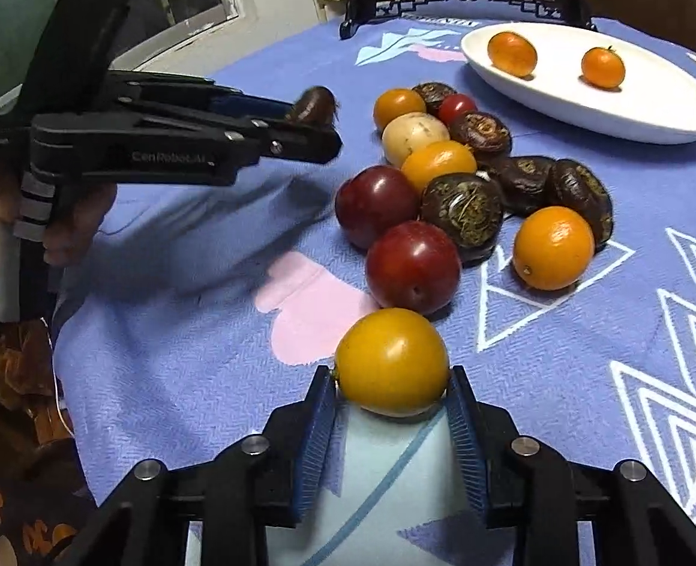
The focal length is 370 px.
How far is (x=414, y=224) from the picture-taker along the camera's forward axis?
143 mm

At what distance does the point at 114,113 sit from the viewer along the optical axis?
102 mm

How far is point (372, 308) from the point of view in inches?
6.36

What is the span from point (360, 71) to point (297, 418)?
37.1cm

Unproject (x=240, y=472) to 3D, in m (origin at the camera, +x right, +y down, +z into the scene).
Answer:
(-0.025, 0.041, 0.072)

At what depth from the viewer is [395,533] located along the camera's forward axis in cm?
10.1

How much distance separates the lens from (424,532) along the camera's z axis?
0.099 metres

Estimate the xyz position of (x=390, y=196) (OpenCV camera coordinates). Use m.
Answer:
(0.018, -0.038, 0.160)

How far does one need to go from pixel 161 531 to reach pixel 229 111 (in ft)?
0.639

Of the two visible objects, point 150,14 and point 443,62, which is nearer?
point 443,62

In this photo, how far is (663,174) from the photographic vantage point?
6.83 inches

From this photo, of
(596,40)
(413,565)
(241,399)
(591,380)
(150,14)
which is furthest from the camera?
(150,14)

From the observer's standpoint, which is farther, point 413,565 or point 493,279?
point 493,279

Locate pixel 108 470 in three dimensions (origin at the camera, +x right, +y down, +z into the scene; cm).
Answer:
(-11.3, 8.4, 12.7)

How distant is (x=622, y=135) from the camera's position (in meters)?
0.181

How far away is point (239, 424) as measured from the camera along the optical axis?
0.137m

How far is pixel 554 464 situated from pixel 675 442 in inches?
3.30

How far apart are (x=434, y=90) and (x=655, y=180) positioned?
174mm

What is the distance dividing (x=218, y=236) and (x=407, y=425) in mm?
159

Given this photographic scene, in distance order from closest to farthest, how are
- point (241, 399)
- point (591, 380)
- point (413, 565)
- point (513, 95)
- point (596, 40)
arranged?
point (413, 565) < point (591, 380) < point (241, 399) < point (513, 95) < point (596, 40)

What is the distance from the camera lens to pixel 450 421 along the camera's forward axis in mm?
117

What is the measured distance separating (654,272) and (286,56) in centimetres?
50.9

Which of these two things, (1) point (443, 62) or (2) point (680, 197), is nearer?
(2) point (680, 197)
